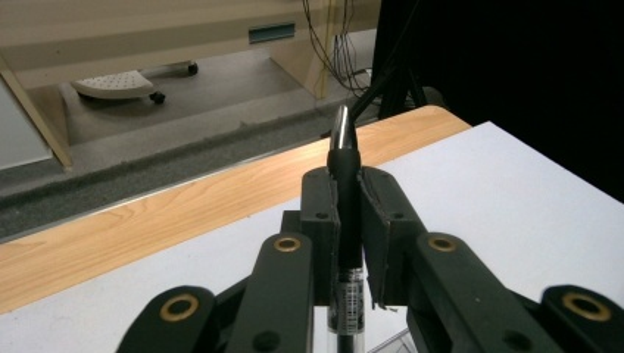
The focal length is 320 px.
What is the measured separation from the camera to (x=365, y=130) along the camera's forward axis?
49.9cm

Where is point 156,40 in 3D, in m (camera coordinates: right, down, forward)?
(-0.581, -0.509, 1.182)

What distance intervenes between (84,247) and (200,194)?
12.5 cm

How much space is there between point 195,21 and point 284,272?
1378mm

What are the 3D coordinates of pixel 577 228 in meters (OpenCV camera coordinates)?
(0.293, 0.057, 0.350)

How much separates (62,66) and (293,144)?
0.88 meters

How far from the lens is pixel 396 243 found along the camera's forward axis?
72mm

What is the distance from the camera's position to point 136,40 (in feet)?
3.76

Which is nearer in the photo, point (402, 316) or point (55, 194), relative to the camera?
point (402, 316)

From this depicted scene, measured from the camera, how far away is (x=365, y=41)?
2.02 m

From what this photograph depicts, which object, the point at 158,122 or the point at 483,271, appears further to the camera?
the point at 158,122

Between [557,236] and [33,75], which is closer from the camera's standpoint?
[557,236]

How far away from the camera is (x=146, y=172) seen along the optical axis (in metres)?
1.28

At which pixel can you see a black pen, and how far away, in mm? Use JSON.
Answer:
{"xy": [346, 191], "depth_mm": 93}

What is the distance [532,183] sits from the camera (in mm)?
401

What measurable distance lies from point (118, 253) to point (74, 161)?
1.27 m

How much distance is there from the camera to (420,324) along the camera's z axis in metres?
0.07

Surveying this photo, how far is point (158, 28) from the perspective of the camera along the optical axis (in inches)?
45.64
